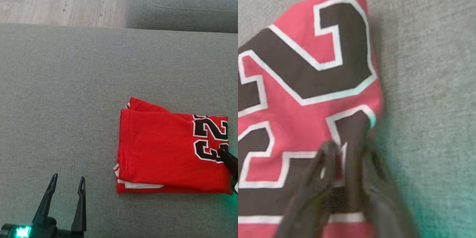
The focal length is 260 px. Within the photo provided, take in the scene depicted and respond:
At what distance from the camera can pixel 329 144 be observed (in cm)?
9.4

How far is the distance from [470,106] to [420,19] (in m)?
0.042

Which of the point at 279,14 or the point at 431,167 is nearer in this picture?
the point at 431,167

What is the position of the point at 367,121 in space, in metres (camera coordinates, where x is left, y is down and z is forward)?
(-0.004, 0.001, 0.094)

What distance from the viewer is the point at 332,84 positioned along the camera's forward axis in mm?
98

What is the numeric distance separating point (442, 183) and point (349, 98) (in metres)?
0.044

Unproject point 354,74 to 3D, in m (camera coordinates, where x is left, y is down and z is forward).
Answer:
(0.001, -0.017, 0.097)

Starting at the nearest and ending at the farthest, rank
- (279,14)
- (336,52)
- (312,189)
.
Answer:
(312,189)
(336,52)
(279,14)

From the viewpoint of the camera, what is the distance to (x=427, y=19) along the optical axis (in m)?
0.103

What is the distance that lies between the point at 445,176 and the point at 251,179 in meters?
0.073

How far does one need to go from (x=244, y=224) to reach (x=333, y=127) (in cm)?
5.0

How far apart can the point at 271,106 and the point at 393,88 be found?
2.03 inches

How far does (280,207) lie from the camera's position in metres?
0.090

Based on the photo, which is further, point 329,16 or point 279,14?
point 279,14

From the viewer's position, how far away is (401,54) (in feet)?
0.352

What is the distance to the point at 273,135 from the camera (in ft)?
0.346

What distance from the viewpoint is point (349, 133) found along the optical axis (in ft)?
0.303

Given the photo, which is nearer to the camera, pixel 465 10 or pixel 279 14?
pixel 465 10

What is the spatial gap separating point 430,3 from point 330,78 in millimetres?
50

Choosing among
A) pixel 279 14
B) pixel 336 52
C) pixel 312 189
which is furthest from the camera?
pixel 279 14

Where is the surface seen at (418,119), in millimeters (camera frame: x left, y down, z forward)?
(-23, 0, 96)

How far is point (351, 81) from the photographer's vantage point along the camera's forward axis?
0.097 metres

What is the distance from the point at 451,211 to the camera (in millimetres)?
83
